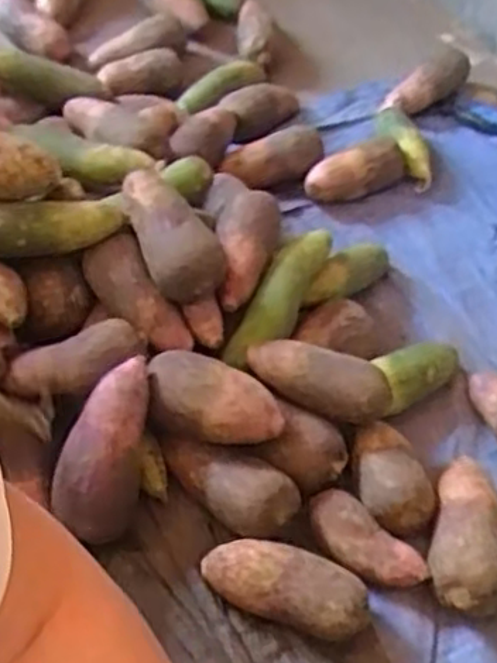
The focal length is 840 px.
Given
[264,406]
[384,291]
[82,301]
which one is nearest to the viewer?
[264,406]

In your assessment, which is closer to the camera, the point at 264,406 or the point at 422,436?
the point at 264,406

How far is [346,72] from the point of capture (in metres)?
1.555

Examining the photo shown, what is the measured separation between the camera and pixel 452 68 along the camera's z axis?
51.98 inches

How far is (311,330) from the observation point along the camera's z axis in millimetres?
964

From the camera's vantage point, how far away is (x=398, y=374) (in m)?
0.955

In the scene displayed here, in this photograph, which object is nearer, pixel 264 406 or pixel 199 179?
pixel 264 406

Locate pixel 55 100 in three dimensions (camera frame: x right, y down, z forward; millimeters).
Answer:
(-281, -336, 1212)

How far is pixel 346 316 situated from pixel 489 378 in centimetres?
17.7

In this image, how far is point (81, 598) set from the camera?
30.1 centimetres

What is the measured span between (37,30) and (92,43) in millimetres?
180

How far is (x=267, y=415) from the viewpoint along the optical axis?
838 mm

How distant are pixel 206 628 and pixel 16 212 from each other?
1.510ft

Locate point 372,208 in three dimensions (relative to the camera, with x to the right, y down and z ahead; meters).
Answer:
(0.174, -0.175, 1.214)

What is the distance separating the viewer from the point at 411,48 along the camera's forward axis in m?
1.586

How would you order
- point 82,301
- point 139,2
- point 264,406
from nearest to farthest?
point 264,406 → point 82,301 → point 139,2

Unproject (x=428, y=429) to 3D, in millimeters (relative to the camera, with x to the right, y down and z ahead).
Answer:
(206, 113, 990)

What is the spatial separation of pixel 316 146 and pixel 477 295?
301 millimetres

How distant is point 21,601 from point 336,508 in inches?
23.33

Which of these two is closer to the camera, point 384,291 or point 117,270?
point 117,270

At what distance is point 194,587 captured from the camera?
2.698 ft

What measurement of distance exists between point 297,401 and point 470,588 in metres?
0.243

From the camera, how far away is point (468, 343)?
1.086 metres
